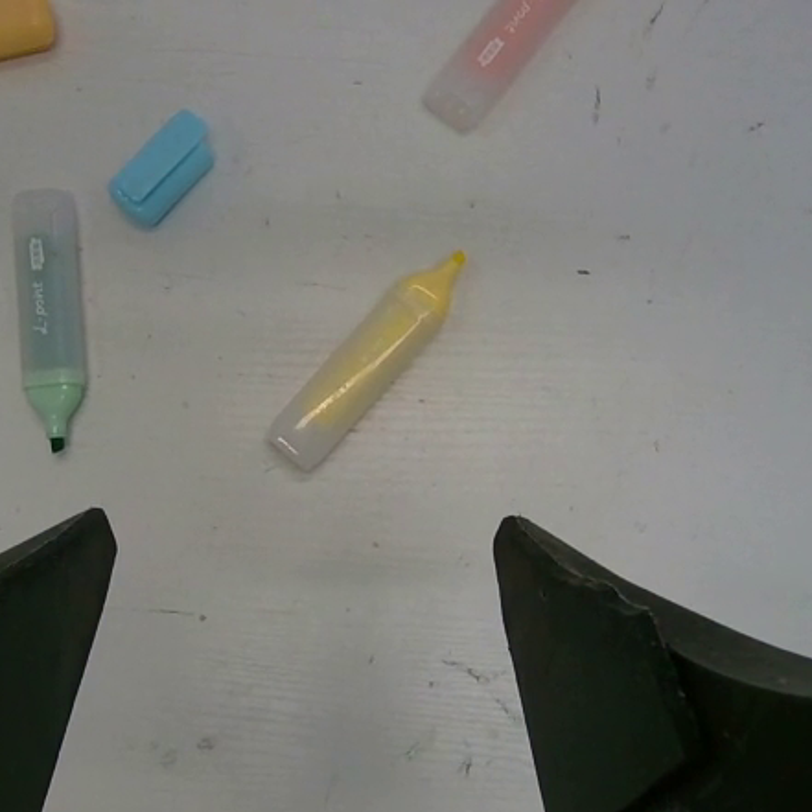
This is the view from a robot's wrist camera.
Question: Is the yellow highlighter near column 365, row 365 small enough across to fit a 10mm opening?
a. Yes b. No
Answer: b

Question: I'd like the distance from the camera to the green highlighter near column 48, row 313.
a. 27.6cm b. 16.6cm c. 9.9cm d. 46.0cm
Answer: a

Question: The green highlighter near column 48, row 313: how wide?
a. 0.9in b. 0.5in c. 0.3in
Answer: a

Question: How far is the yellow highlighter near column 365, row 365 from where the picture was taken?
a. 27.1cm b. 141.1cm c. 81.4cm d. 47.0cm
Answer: a

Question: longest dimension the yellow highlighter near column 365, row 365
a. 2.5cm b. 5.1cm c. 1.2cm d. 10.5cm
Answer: d

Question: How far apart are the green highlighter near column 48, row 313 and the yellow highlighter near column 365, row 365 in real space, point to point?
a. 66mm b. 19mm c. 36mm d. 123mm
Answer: d

